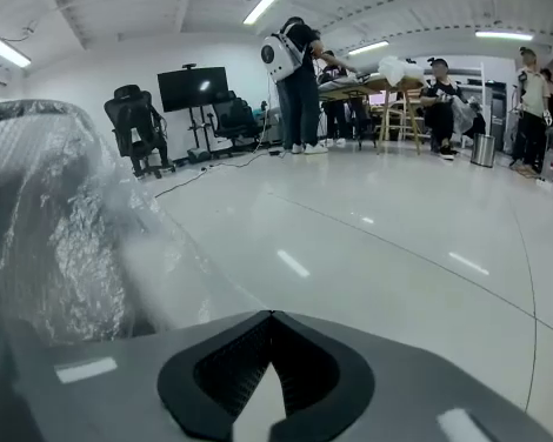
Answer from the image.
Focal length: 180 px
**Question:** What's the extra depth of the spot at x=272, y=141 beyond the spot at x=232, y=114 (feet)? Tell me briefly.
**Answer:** That's about 4.2 ft.

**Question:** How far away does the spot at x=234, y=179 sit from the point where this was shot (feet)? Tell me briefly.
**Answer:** It's about 3.6 ft away.

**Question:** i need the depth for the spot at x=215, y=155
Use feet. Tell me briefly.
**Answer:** About 10.6 ft from the camera.

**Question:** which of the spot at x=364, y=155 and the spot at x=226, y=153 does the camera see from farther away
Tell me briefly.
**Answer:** Probably the spot at x=226, y=153.

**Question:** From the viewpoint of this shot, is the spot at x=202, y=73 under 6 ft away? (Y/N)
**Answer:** N

